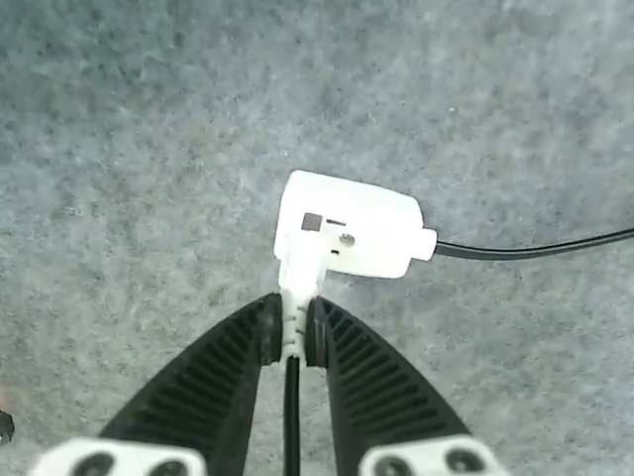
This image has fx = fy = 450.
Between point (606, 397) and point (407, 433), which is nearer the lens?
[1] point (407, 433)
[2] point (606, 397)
1

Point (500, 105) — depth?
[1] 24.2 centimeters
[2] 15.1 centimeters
2

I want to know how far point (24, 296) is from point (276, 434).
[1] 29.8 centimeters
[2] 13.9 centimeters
2

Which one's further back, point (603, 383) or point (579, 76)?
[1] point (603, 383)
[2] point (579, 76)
1

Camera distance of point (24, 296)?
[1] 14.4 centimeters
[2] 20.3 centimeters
2

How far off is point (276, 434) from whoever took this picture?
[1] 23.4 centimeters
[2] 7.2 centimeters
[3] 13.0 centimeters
1

